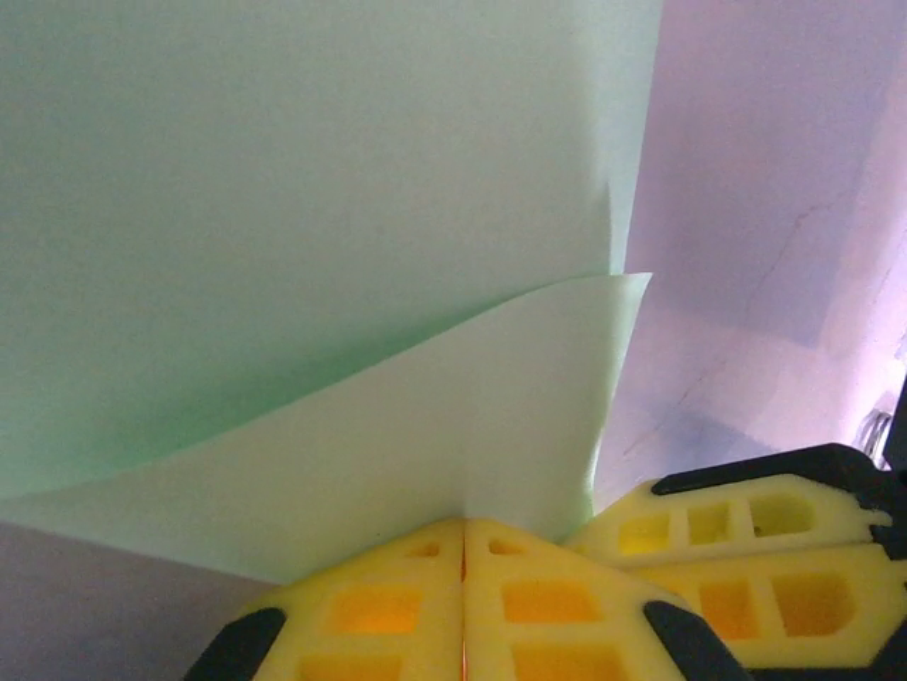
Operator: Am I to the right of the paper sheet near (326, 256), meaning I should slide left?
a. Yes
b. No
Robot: a. Yes
